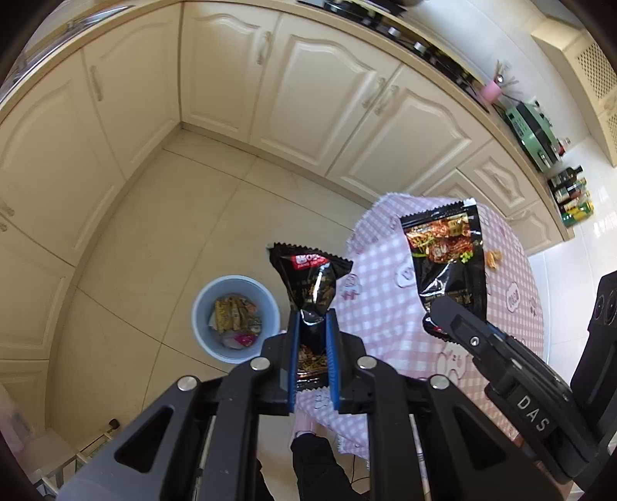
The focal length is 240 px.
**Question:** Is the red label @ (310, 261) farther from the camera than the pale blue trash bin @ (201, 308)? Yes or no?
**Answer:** no

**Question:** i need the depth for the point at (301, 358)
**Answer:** About 0.111 meters from the camera.

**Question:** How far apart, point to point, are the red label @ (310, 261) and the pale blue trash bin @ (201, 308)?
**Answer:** Best guess: 0.605 meters.

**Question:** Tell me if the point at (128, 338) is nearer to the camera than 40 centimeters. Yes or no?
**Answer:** no

